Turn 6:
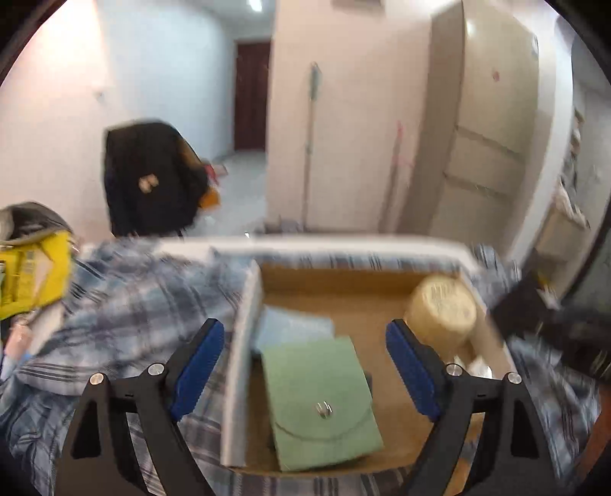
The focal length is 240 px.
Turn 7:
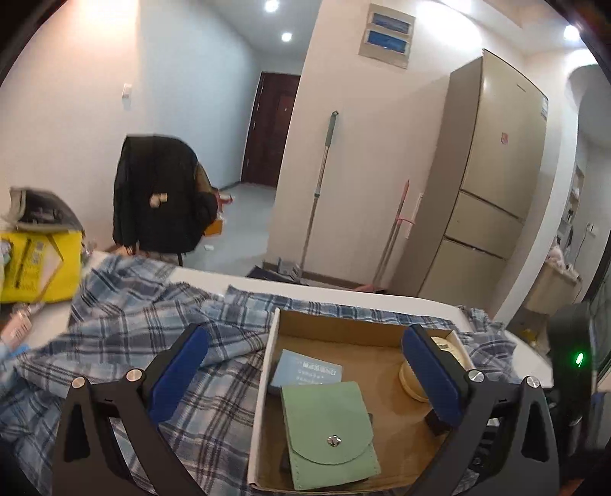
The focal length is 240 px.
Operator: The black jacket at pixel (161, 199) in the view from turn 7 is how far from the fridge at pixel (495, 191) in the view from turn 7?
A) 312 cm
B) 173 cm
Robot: B
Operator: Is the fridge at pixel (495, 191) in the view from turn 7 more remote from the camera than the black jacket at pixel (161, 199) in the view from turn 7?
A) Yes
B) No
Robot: B
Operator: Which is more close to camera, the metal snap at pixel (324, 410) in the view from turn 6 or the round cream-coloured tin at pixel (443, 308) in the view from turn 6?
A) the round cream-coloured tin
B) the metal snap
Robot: B
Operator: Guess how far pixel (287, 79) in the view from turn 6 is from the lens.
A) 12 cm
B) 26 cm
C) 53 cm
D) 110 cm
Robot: D
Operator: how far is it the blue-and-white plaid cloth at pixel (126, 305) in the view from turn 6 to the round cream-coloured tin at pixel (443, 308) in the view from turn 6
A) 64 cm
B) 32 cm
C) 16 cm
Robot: B
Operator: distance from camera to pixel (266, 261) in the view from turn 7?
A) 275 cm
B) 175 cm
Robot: B
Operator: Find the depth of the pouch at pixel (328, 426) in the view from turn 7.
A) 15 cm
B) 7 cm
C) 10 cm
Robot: A
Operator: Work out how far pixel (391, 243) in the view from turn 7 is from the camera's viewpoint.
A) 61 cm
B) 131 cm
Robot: B
